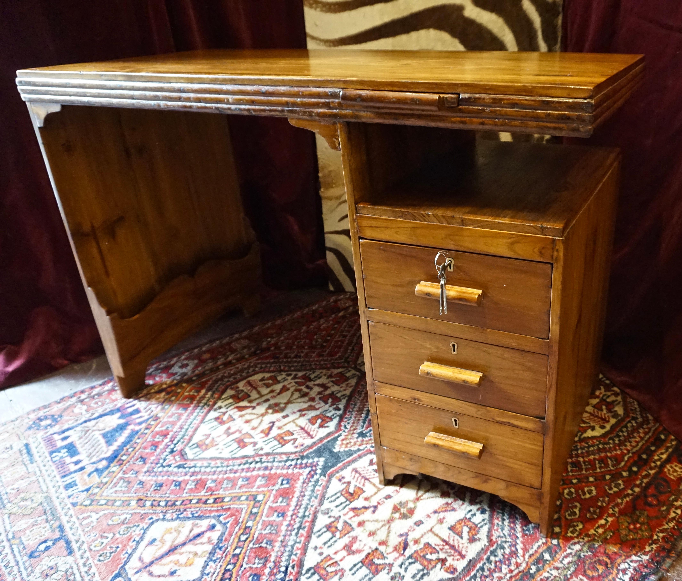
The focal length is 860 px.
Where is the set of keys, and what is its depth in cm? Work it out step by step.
Pixel: (443, 279)
Edges: (442, 314), (443, 252)
Span in pixels = √((443 − 442)² + (314 − 252)²) = 62 px
Real span ≈ 10.6 cm
Distance = focal length × real span ÷ span in pixels = 860 × 10.6 ÷ 62 = 147.0 cm
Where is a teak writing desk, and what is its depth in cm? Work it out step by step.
Pixel: (399, 217)
Edges: (31, 112), (599, 307)
Span in pixels = √((599 − 31)² + (307 − 112)²) = 601 px
Real span ≈ 111.9 cm
Distance = focal length × real span ÷ span in pixels = 860 × 111.9 ÷ 601 = 160.1 cm
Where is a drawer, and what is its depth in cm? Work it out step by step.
Pixel: (469, 271)
Edges: (363, 269), (548, 303)
Span in pixels = √((548 − 363)² + (303 − 269)²) = 188 px
Real span ≈ 32.5 cm
Distance = focal length × real span ÷ span in pixels = 860 × 32.5 ÷ 188 = 148.7 cm
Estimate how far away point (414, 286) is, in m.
1.539
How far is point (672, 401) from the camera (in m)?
1.898
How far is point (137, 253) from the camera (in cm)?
219.1
